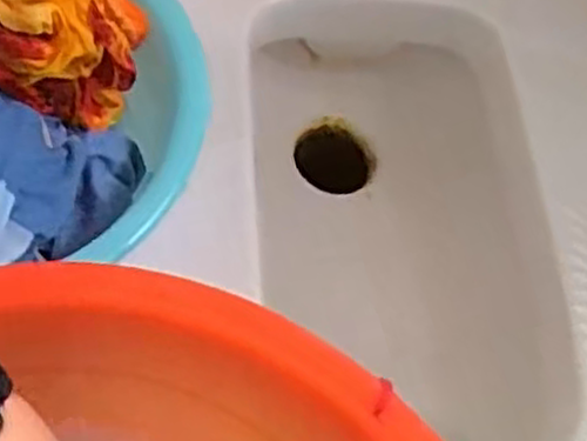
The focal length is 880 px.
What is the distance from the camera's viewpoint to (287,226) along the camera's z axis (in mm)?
884

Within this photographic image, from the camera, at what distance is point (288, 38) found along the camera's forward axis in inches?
31.46

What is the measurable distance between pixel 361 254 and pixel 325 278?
0.135ft

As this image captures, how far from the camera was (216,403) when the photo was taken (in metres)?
0.518

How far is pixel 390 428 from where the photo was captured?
464mm

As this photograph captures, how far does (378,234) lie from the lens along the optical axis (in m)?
0.875

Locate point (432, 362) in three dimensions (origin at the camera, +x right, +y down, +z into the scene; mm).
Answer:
(119, 127, 875)

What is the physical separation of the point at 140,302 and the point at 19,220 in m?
0.109

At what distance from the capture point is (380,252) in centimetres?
87.8

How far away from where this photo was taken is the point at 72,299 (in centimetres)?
46.4

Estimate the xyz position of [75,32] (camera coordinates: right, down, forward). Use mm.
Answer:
(-142, -123, 560)

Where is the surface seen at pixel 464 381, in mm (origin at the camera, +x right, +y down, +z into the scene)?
(144, 140, 861)

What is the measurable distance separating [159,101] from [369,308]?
1.094 ft

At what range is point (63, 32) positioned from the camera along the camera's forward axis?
0.558 meters

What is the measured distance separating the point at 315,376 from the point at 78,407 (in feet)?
0.538

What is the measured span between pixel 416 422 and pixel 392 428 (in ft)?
0.040

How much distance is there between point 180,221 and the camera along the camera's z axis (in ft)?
2.684

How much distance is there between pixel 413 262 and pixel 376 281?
40 millimetres
